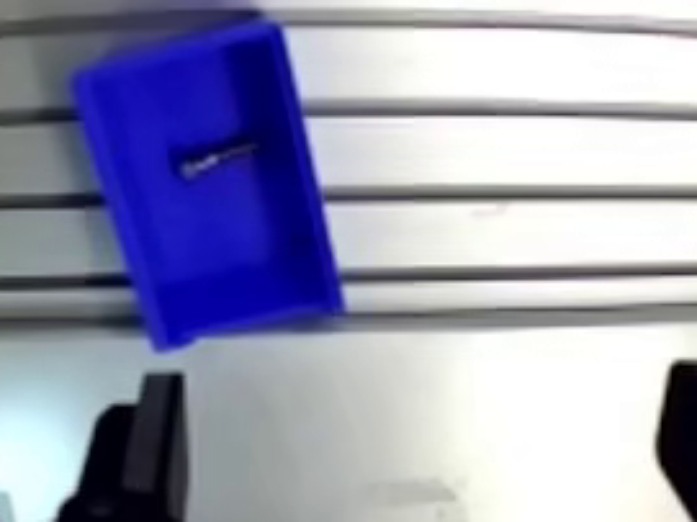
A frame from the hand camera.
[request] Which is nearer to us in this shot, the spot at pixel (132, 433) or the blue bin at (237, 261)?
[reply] spot at pixel (132, 433)
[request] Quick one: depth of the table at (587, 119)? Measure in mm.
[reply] 553
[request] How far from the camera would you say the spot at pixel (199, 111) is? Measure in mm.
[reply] 530
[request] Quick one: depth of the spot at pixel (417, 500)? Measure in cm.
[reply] 62.8
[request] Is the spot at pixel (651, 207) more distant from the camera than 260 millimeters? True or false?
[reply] true
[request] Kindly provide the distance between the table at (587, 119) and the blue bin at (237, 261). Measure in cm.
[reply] 21.7
